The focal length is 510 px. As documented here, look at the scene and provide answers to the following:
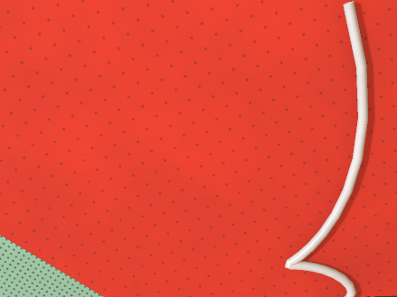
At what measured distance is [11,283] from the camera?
4.160 ft

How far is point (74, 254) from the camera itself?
37.9 cm

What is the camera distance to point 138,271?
1.251ft

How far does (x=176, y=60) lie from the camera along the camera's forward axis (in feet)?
1.088

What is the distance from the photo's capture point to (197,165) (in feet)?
1.159

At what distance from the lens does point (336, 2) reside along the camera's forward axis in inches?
12.41

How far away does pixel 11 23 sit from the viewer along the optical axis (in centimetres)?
33.0

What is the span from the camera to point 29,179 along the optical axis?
0.362 metres
